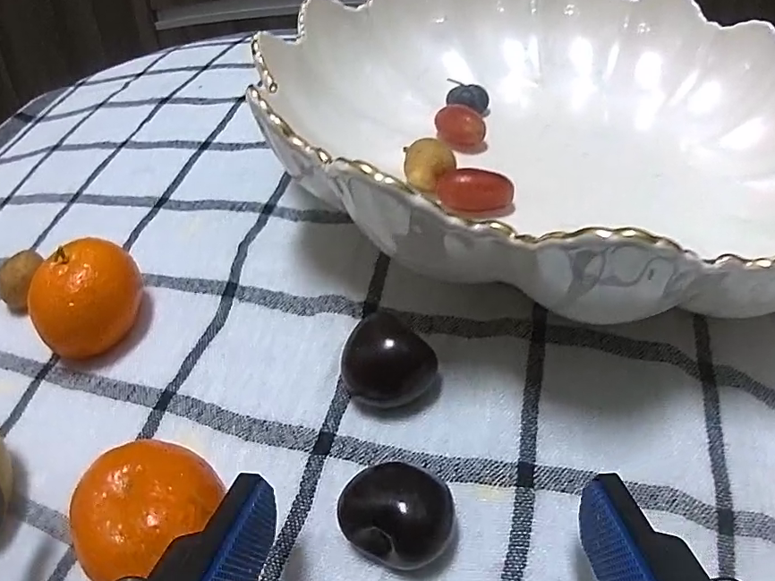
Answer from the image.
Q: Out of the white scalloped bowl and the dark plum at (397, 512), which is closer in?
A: the dark plum
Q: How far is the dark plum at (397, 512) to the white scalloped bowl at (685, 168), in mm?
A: 219 mm
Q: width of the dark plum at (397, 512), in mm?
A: 28 mm
